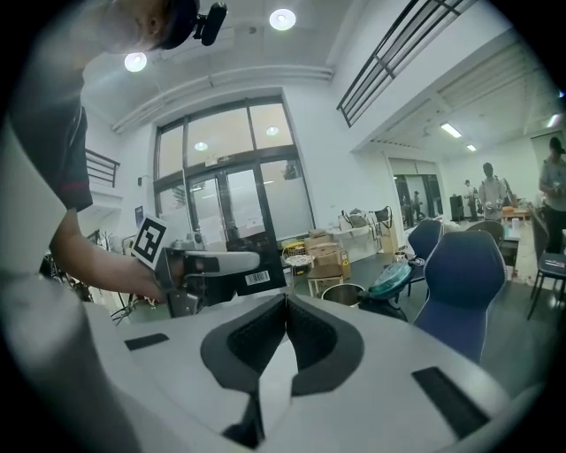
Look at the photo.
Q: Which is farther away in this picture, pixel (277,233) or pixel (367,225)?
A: Pixel (277,233).
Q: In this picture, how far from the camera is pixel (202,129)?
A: 2.85m.
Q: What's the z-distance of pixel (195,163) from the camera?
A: 2.84m.
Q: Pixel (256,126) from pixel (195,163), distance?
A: 1.86m.
